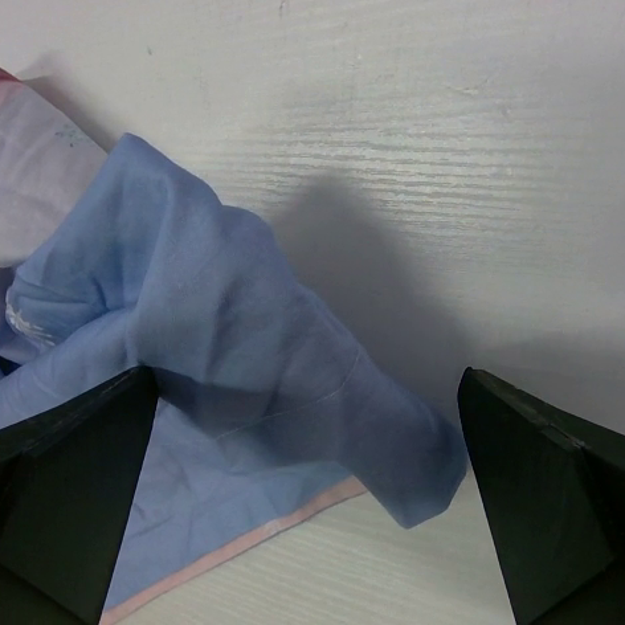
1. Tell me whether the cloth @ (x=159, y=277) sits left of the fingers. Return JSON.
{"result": true}
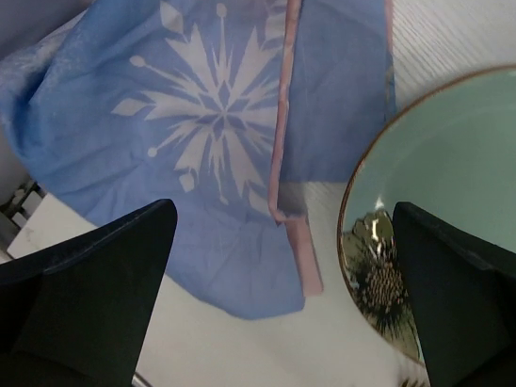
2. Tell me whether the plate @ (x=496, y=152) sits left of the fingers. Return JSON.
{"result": false}
